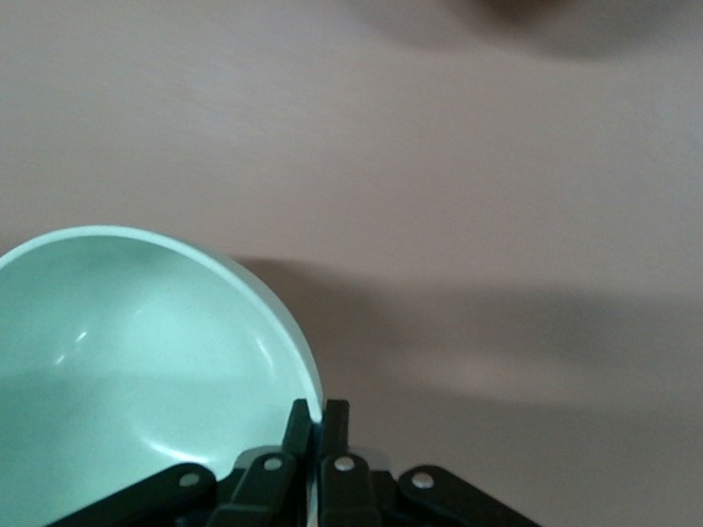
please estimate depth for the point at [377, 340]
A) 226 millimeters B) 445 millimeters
A
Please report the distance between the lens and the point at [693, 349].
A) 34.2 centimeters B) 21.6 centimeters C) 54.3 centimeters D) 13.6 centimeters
B
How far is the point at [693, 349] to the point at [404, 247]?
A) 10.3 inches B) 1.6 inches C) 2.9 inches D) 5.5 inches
D
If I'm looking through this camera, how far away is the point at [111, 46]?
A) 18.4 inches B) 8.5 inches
B
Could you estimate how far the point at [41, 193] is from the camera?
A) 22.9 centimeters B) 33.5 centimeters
A
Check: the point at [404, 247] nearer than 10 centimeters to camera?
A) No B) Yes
A
